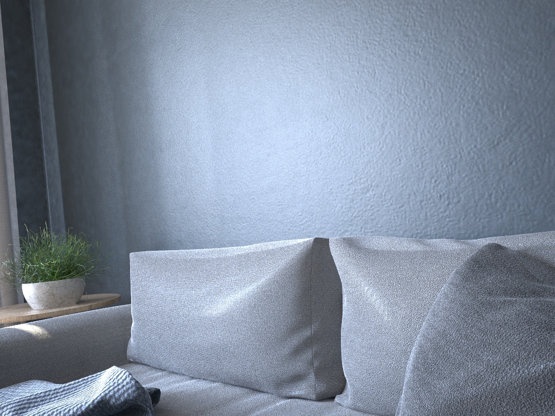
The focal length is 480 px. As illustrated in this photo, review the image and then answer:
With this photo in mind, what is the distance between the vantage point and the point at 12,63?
2.84 meters

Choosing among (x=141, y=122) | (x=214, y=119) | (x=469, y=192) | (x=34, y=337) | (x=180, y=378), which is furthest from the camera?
(x=141, y=122)

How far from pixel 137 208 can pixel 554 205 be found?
172 cm

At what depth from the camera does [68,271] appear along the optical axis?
1943 mm

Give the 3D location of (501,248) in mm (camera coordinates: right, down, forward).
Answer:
(377, 56, 810)

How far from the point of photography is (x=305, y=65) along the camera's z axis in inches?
59.7

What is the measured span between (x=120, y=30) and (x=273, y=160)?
1.18 meters

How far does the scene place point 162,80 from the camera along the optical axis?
205cm

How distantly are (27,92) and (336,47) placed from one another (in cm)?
223

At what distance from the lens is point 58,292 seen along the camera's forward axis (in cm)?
189

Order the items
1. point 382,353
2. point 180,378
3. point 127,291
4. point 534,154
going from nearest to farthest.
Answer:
1. point 382,353
2. point 534,154
3. point 180,378
4. point 127,291

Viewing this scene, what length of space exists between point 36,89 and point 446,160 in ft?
8.59

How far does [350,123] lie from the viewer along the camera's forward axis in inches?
55.7

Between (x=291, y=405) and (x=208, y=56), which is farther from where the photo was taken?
(x=208, y=56)

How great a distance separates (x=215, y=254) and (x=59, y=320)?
0.63 metres

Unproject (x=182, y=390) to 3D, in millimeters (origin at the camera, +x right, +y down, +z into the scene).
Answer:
(-253, 464, 1277)

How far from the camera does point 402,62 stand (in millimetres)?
1292

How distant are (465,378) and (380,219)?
82 centimetres

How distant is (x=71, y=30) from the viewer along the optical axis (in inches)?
102

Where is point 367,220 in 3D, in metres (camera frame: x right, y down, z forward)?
(0.26, 0.01, 1.39)

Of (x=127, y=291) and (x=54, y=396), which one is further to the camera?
(x=127, y=291)

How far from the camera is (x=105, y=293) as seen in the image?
229cm

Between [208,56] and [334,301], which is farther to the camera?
[208,56]
